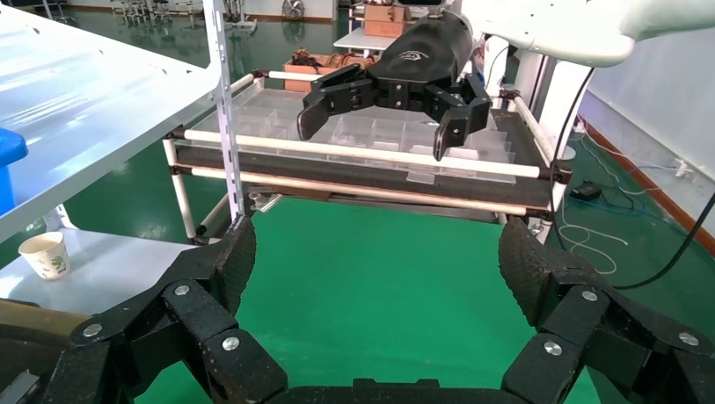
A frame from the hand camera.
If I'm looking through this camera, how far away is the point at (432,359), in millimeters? About 552 mm
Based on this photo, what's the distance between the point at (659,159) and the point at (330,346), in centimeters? About 291.9 cm
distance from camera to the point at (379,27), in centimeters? About 419.6 cm
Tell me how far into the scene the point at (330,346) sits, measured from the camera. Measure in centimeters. About 56.4 cm
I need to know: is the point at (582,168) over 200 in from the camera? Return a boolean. False
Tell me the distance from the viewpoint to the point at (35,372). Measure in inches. About 23.0 in
